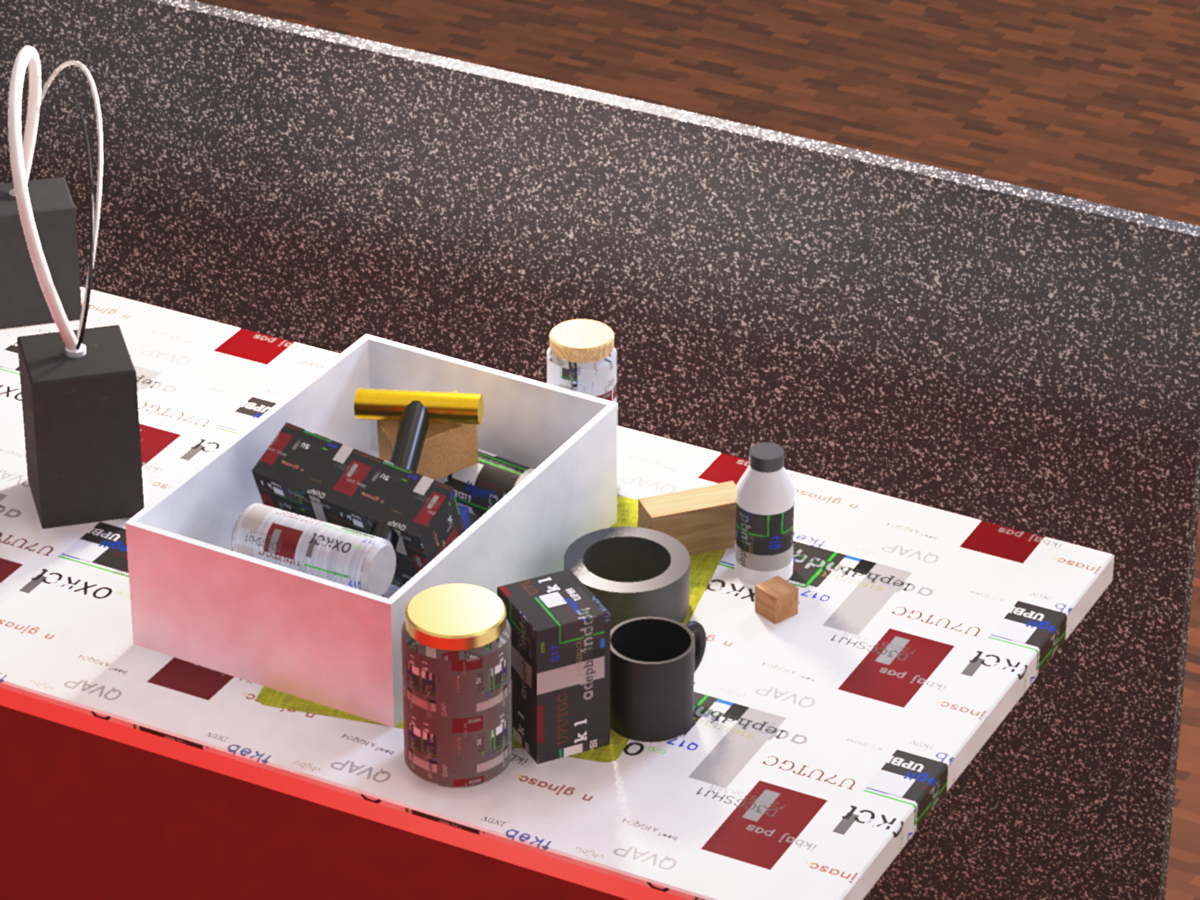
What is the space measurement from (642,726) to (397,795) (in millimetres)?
212

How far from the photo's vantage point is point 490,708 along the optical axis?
3313 mm

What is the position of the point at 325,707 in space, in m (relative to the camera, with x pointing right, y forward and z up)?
(-0.228, 3.446, -0.214)

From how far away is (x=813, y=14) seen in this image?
6514 millimetres

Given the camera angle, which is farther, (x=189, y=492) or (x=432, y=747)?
(x=189, y=492)

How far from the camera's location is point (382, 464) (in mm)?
3544

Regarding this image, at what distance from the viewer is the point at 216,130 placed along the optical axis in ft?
13.65

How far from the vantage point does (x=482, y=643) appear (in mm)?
3282

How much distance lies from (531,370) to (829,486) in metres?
0.46

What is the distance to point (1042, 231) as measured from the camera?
12.338ft

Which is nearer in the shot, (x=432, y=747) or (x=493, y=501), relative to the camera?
(x=432, y=747)

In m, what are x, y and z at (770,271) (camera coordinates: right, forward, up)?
(0.161, 3.921, 0.168)

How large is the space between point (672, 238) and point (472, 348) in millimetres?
281

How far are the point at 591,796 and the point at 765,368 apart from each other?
0.75m

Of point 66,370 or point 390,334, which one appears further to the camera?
point 390,334

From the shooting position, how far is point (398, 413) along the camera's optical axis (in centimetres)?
361.8

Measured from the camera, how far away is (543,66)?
20.808 feet
